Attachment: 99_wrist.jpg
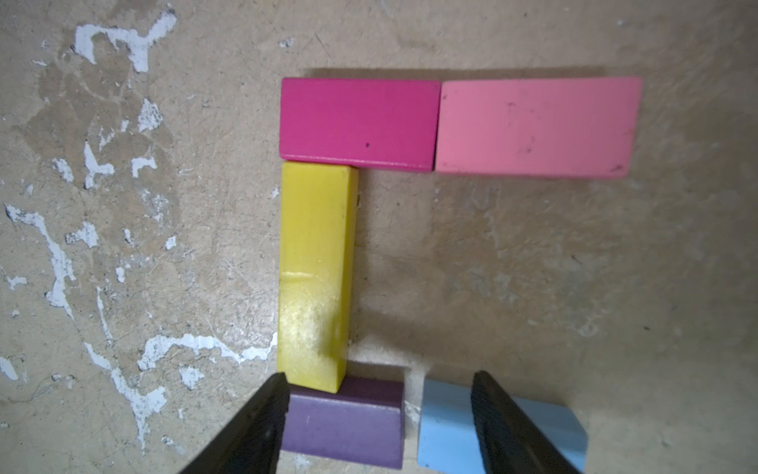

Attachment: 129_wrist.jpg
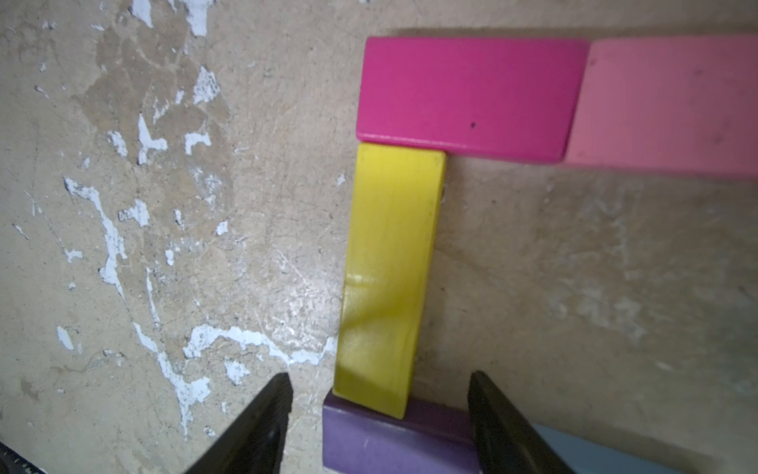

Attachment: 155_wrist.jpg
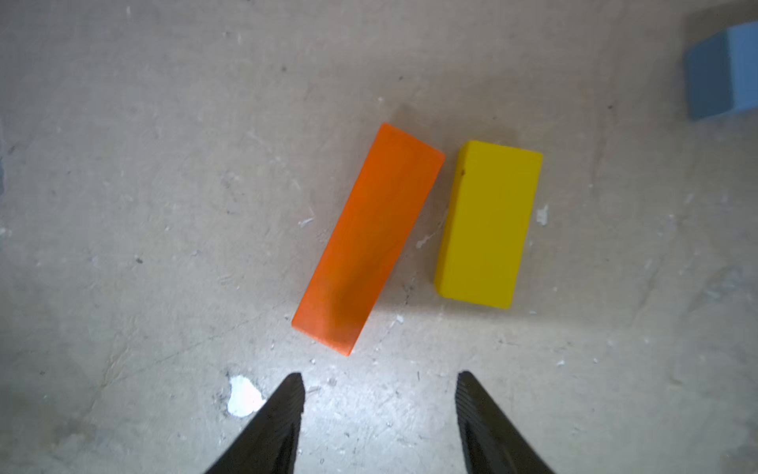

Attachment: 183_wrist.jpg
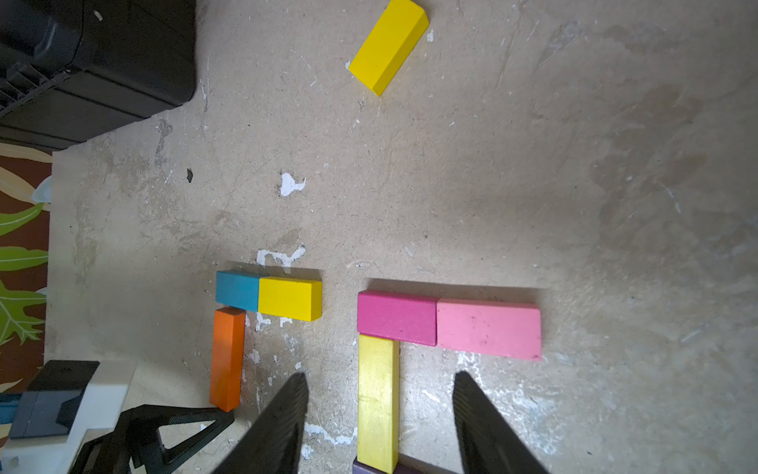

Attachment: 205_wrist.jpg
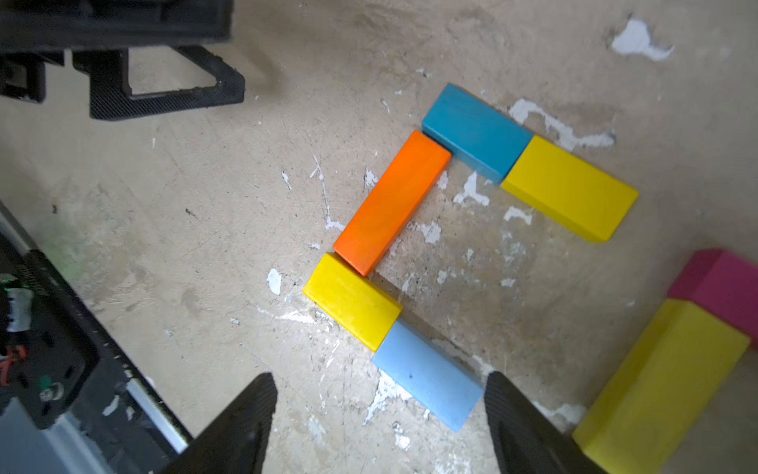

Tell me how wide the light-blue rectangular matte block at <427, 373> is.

~1.2 in

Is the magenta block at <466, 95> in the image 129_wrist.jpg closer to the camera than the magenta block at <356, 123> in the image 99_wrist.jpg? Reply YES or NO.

YES

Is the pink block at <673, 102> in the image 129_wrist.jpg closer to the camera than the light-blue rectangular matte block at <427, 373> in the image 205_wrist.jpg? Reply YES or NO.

YES

